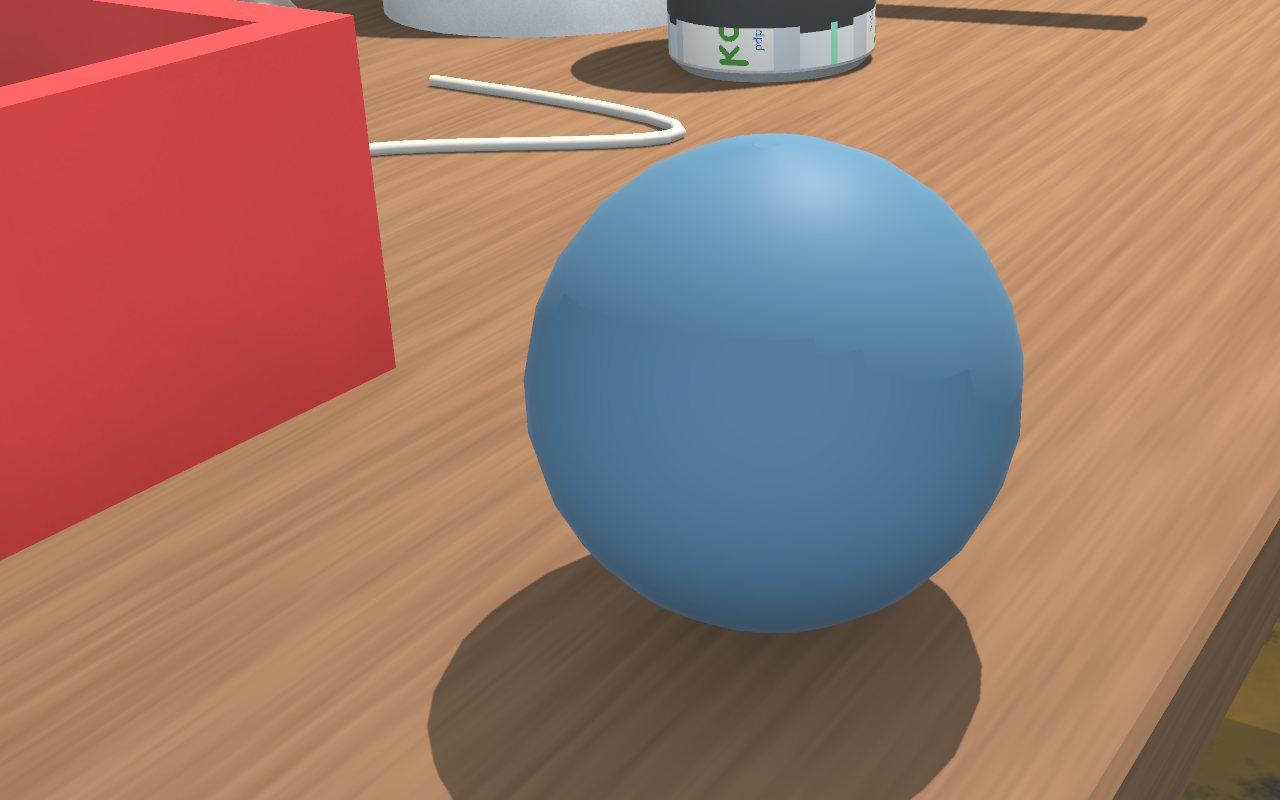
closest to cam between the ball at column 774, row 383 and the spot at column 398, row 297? ball at column 774, row 383
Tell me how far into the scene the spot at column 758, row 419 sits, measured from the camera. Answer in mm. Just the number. 205
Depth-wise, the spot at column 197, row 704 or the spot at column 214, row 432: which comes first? spot at column 197, row 704
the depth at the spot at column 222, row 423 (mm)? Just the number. 311
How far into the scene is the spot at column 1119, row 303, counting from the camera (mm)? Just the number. 360
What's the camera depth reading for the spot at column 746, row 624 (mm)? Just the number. 228
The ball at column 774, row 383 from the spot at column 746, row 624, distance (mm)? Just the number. 41
